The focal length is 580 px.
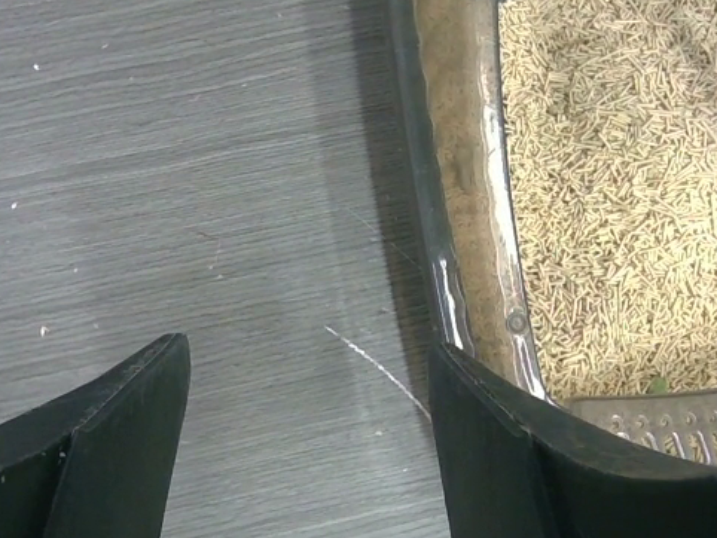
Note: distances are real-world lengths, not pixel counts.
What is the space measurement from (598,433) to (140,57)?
0.286 meters

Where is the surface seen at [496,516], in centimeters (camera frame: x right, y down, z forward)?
(2.2, 4.0, 9.5)

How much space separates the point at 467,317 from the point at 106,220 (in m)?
0.183

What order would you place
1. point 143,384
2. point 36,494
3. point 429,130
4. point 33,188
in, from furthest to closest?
point 33,188 > point 429,130 > point 143,384 > point 36,494

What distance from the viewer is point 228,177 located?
29.5 cm

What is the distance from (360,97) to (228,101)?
6.9 cm

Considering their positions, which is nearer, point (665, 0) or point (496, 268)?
point (496, 268)

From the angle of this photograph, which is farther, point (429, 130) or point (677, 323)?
point (677, 323)

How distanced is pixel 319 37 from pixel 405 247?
0.119 meters

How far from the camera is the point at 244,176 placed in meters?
0.296

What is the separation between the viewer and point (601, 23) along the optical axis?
1.034ft

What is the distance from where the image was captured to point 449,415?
12.5cm

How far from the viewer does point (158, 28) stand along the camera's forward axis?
29.7 centimetres

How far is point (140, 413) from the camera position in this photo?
0.105m

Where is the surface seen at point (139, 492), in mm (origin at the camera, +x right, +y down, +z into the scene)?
(-41, 42, 104)

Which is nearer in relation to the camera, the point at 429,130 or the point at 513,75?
the point at 429,130

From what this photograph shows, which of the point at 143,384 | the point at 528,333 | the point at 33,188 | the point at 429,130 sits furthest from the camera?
the point at 33,188

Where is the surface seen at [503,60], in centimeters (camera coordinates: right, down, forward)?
(7.5, -10.9, 31.1)

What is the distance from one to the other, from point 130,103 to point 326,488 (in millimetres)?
219

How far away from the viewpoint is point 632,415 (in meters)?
0.231

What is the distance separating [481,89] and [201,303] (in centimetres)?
16.4

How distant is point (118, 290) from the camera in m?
0.282

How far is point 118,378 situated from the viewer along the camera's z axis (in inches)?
4.22
